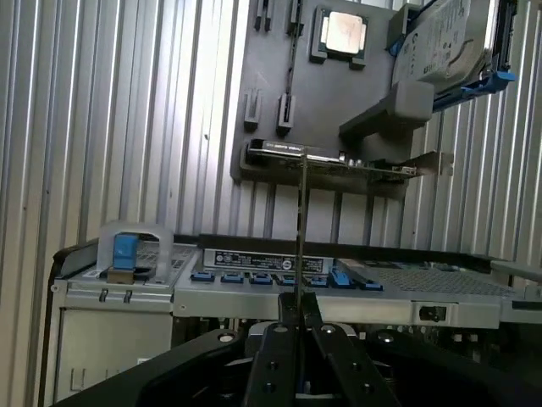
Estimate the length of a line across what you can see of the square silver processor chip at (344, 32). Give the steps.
Actual size ≈ 4.9 cm
Edges: (322, 29), (364, 36)
Apparent size = √((364 − 322)² + (36 − 29)²) = 43 px
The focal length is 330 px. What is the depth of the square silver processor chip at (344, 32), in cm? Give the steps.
Distance from the camera = focal length × actual size / apparent size = 330 × 4.9 / 43 = 37.6 cm
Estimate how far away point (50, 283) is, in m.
0.20
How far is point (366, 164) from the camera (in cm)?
31.5
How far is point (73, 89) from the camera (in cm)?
35.0
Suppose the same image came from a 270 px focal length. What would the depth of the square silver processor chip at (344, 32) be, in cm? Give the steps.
Distance from the camera = focal length × actual size / apparent size = 270 × 4.9 / 43 = 30.8 cm
